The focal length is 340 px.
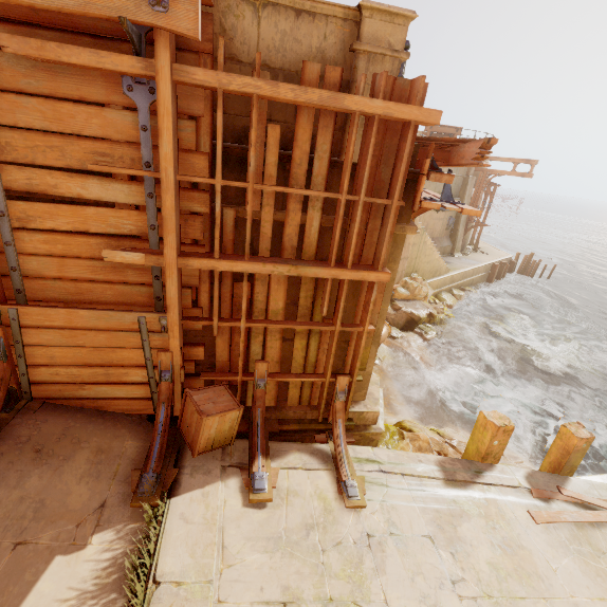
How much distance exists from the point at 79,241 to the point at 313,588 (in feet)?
14.8

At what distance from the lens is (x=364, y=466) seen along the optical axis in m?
4.98

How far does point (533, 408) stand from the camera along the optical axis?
12.1 metres

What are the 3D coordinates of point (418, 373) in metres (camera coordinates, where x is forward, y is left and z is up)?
(12.19, -4.14, -2.55)

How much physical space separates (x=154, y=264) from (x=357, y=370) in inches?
123

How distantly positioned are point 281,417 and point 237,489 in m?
1.39

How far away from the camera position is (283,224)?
4.29 m

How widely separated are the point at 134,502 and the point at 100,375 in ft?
5.47

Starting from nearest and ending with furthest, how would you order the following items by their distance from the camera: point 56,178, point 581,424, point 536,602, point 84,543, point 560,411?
point 84,543 → point 56,178 → point 536,602 → point 581,424 → point 560,411

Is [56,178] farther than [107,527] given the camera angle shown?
Yes

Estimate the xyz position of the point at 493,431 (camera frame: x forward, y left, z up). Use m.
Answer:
(5.62, -3.17, -2.15)

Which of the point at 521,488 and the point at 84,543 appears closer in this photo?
the point at 84,543

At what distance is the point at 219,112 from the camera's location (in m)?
3.47

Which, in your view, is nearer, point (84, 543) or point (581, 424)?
point (84, 543)

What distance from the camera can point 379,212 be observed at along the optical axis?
438 cm

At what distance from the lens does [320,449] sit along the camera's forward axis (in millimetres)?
5049

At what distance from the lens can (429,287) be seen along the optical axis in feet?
57.8

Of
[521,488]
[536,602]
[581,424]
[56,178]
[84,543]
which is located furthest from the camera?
[581,424]

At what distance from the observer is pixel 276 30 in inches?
143

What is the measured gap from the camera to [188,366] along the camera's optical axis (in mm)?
4801

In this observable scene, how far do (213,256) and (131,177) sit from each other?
47.4 inches

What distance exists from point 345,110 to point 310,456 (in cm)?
448

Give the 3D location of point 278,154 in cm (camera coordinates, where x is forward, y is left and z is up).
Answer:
(401, 29, 173)
